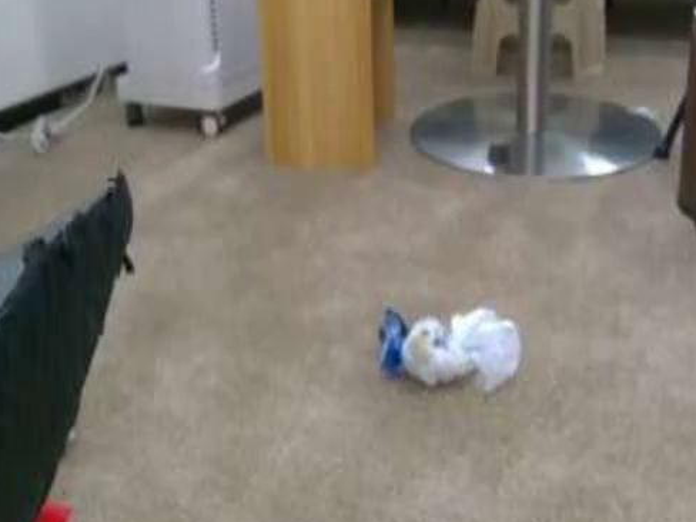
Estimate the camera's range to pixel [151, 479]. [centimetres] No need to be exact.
Approximately 69 cm.
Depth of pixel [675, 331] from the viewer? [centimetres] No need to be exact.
83 cm, roughly.
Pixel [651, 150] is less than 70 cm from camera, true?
No
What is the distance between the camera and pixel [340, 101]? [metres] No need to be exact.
About 1.31 m from the camera.
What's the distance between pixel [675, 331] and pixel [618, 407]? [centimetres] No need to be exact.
Around 16 cm, point to point.
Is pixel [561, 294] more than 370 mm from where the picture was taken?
Yes
